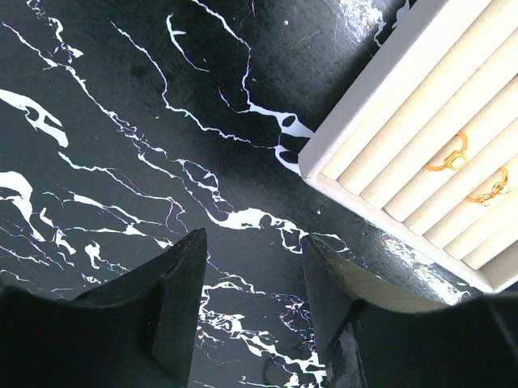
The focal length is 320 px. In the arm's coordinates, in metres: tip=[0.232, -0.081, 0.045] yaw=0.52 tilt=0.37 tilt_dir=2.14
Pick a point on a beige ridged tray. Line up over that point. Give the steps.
Beige ridged tray: pixel (388, 137)
Spot straight below the gripper: (258, 200)
Offset right in the image ~ 0.061 m
Offset up in the image ~ 0.044 m
Image right, in the arm's axes = (cos(yaw), sin(yaw)) = (cos(0.52), sin(0.52)) = (0.868, 0.497)
Image up, in the arm's axes = (-sin(yaw), cos(yaw)) = (-0.497, 0.868)
Move = offset right * image right + offset up * image up = 0.061 * (0.868, 0.497) + 0.044 * (-0.497, 0.868) = (0.031, 0.069) m
Target = tip + move = (0.232, -0.081) + (0.031, 0.069) = (0.263, -0.012) m
Length of the move = sqrt(0.031**2 + 0.069**2) = 0.076 m
Lined up already (within 0.02 m)? 0.076 >= 0.02, so no
